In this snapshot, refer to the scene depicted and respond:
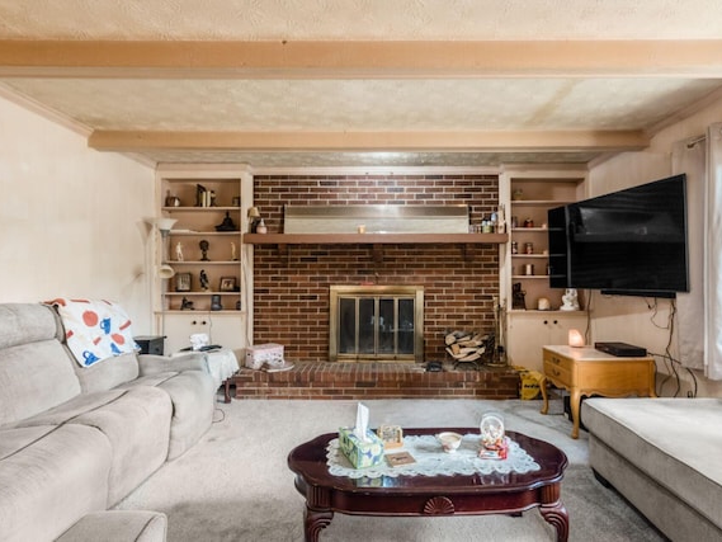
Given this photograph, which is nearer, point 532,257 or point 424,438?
point 424,438

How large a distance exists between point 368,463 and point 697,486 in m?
1.20

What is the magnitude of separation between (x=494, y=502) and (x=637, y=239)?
2310 millimetres

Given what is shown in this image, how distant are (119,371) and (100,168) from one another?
5.87 feet

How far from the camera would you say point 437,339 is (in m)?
4.30

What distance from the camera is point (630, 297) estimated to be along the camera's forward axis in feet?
11.2

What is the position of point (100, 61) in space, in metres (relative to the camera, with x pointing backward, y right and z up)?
(-2.04, -1.25, 1.01)

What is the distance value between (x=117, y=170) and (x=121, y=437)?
263 centimetres

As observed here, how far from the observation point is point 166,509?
2.04 m

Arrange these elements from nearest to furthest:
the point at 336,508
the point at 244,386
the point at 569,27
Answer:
1. the point at 336,508
2. the point at 569,27
3. the point at 244,386

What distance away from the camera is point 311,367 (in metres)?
4.05

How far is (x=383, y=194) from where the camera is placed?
14.2 ft

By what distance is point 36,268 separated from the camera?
2879 mm

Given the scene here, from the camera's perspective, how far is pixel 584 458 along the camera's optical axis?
8.26ft

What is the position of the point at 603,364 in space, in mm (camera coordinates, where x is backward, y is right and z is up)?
(-2830, 1673, -648)

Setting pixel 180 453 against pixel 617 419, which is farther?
pixel 180 453

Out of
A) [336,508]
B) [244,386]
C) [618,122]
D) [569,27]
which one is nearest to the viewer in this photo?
[336,508]

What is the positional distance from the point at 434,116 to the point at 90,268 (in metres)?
2.95

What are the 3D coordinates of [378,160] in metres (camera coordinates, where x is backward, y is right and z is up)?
(-4.04, 0.18, 1.07)

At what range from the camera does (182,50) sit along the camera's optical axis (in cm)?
204

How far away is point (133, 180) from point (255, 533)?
134 inches

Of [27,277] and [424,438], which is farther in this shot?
[27,277]

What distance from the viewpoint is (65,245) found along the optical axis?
3.15 metres
